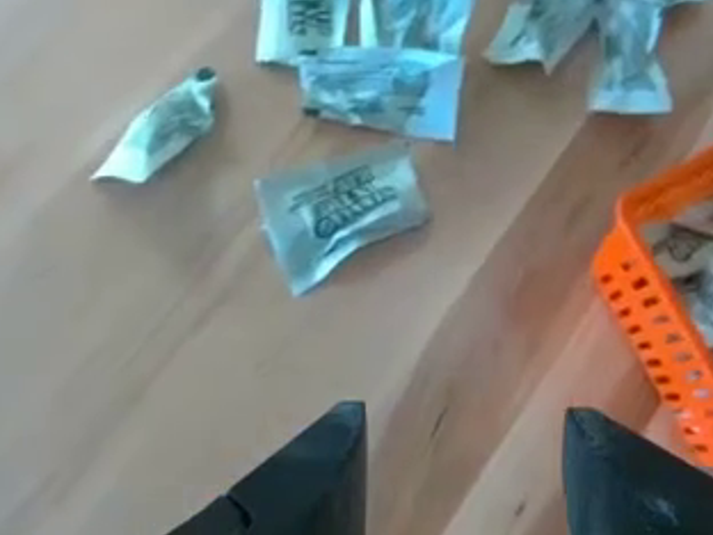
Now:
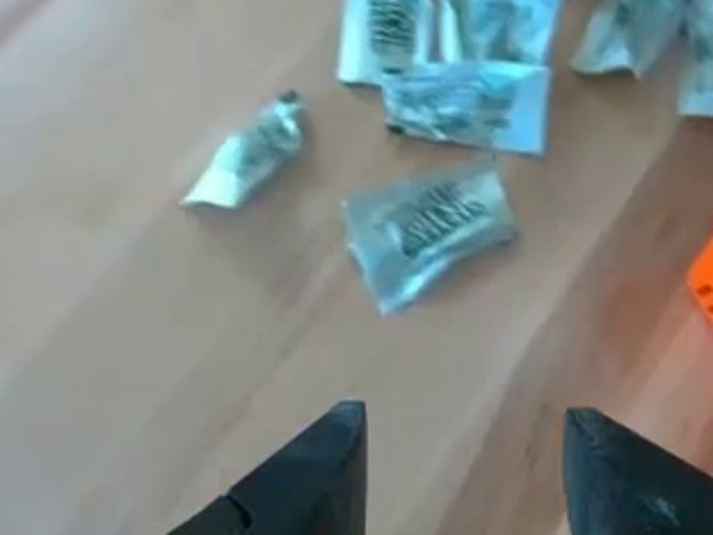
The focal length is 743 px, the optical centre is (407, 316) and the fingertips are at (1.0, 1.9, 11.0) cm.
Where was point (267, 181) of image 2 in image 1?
[178, 158]
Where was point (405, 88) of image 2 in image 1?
[322, 70]
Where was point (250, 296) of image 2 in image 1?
[157, 273]
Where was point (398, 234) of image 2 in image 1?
[311, 216]
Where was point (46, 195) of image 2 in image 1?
out of view
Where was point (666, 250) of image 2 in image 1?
[571, 239]
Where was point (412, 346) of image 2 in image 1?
[322, 327]
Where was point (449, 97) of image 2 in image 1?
[365, 81]
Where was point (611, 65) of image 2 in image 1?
[523, 57]
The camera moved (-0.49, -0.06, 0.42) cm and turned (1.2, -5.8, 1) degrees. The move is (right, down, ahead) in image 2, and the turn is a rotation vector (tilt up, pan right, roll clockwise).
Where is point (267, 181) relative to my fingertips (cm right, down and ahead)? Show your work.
In image 1: (178, 158)
Lens distortion: small
Without the rotation = (178, 158) rotated by (-1.2, 5.8, -1) degrees = (256, 181)
Disparity in x = 256 - 267 = -11 px
Pixels from centre = 256 - 407 = -151 px
Depth = (focal length × move right - pixels from centre × move ahead) / disparity = (743 × (-0.49) - (-151) × 0.42) / (-11) = (-364.07 - (-63.42)) / (-11) = -300.65 / (-11) = 27.3 cm
Right of the camera = (x - centre x) × depth / focal length = (267 - 407) × 27.3 / 743 = -5.1 cm
Down from the camera = (y - centre y) × depth / focal length = (181 - 316) × 27.3 / 743 = -5.0 cm
Offset = (right, down, depth) - fingertips = (-5.1, -5.0, 27.3) - (1.0, 1.9, 11.0) = (-6.1, -6.9, 16.3) cm
Would closing now pinch that exact spot? no
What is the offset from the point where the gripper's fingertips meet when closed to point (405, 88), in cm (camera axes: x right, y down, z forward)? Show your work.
In image 1: (322, 70)
Lens distortion: small, but the parallax is too slight for a reliable depth
Depth ≈ 27.6 cm
Right of the camera = (x - centre x) × depth / focal length = (405 - 407) × 27.6 / 743 = -0.1 cm
Down from the camera = (y - centre y) × depth / focal length = (88 - 316) × 27.6 / 743 = -8.5 cm
Offset = (right, down, depth) - fingertips = (-0.1, -8.5, 27.6) - (1.0, 1.9, 11.0) = (-1.1, -10.4, 16.6) cm
Would closing now pinch that exact spot? no
